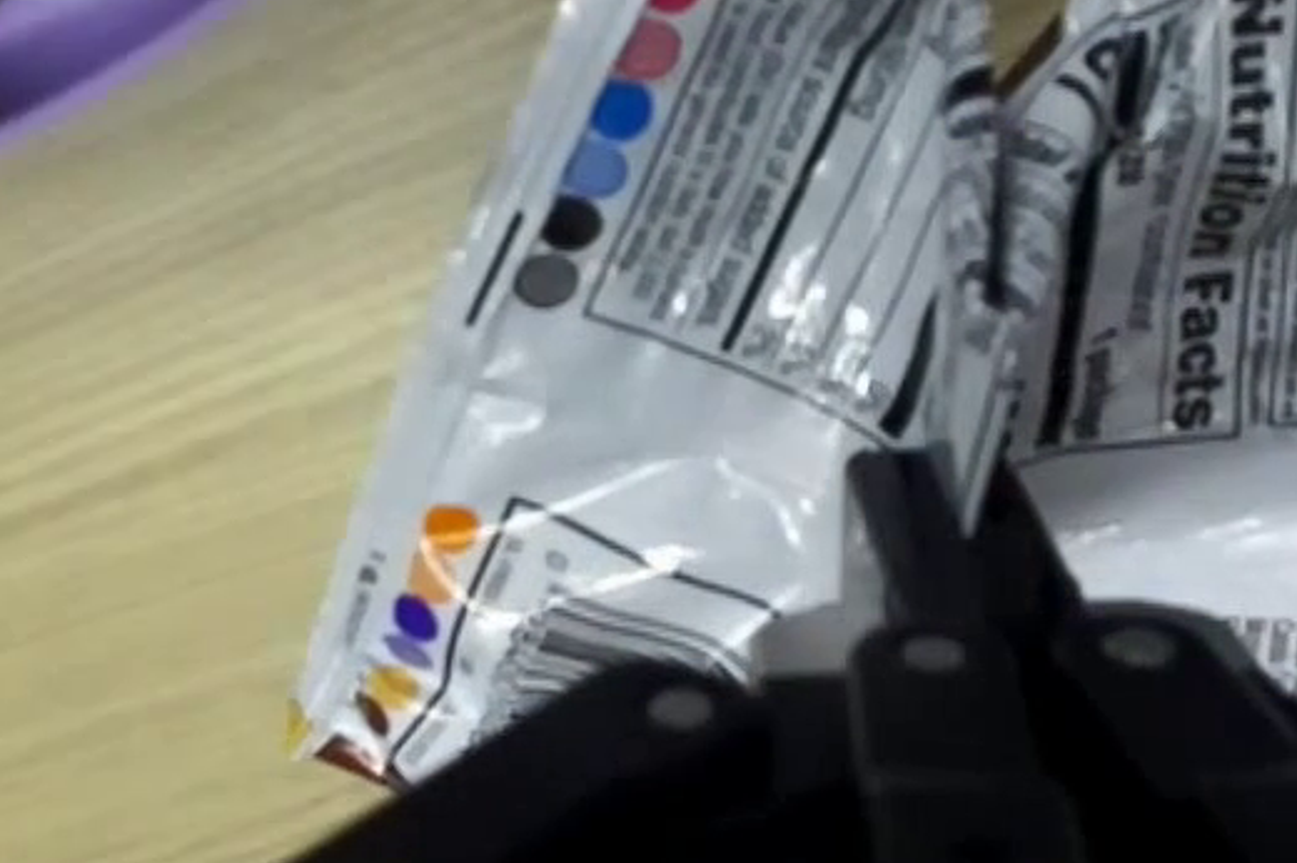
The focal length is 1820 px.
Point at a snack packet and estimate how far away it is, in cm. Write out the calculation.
Location: (714, 315)
Endpoints: (464, 232), (992, 457)
Size in the image = √((992 − 464)² + (457 − 232)²) = 574 px
Actual size ≈ 5.6 cm
Distance = focal length × actual size / size in the image = 1820 × 5.6 / 574 = 17.8 cm
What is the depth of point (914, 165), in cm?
16.8
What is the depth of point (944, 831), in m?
0.10
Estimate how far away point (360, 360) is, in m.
0.36
